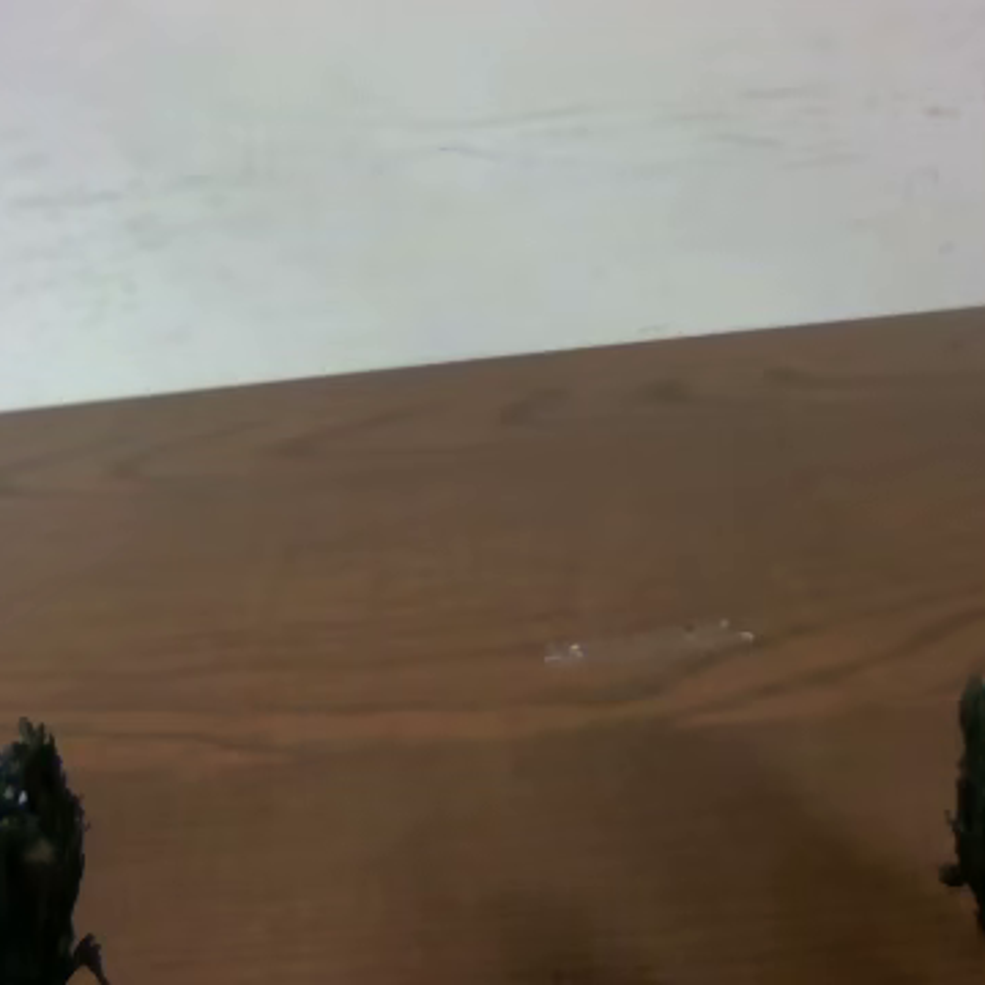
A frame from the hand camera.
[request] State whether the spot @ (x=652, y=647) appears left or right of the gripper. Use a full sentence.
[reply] In this image, the spot @ (x=652, y=647) sits on the gripper's right.
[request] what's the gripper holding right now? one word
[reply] nothing
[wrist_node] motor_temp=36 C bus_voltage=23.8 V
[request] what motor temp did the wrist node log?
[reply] The wrist node logged a motor temp of 36 C.
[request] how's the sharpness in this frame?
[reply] soft and blurry
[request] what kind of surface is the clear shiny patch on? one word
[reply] wood
